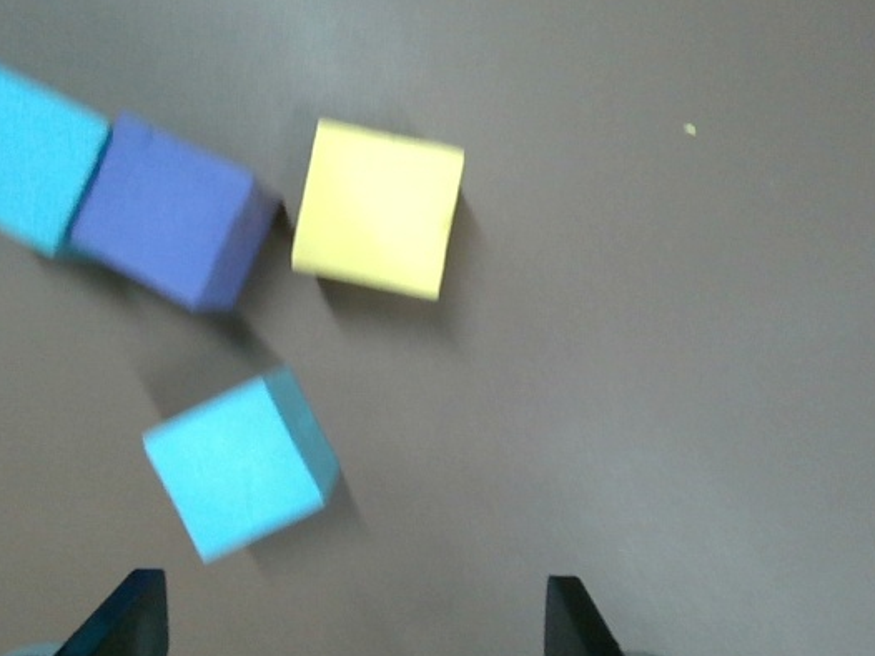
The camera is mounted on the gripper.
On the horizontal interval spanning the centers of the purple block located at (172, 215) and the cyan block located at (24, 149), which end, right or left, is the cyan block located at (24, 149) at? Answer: Left
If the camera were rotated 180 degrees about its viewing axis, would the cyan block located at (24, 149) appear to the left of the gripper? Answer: No
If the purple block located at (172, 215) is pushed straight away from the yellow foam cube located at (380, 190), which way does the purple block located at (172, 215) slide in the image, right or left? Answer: Left
